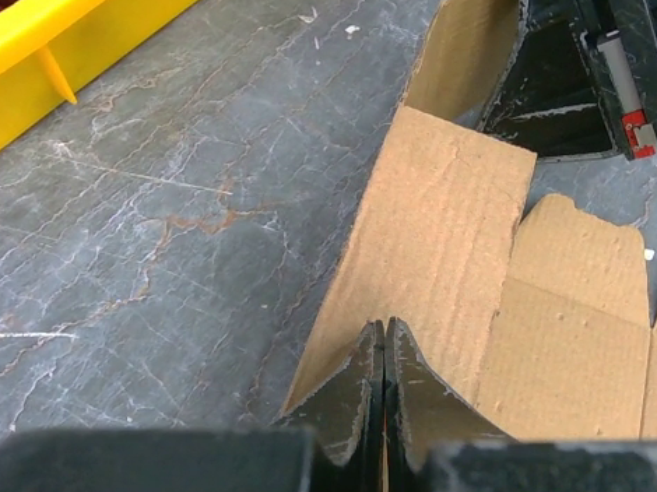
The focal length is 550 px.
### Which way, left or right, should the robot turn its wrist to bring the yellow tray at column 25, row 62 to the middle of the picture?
left

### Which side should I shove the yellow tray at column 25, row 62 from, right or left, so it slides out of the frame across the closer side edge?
right

